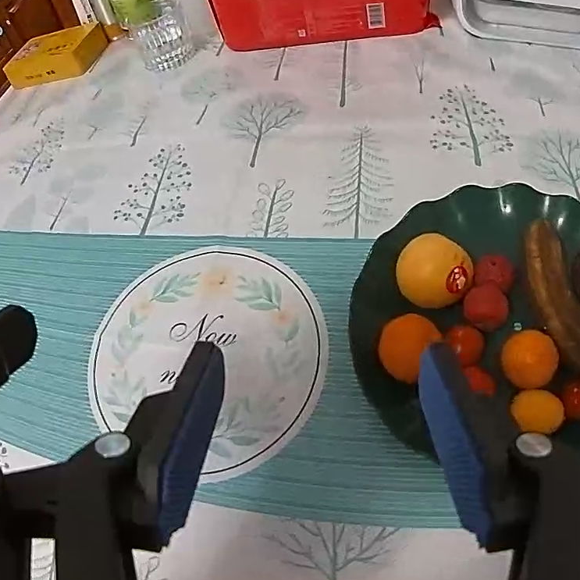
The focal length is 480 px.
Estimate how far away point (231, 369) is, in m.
0.351
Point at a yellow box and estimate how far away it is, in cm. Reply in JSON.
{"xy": [61, 55], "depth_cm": 66.3}
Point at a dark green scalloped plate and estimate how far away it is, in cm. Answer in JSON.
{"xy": [485, 221], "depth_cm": 38.3}
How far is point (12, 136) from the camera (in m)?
0.614
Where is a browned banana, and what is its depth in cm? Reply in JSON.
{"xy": [563, 319], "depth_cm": 29.0}
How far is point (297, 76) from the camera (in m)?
0.577
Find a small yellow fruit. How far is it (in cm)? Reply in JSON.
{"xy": [434, 270], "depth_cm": 32.2}
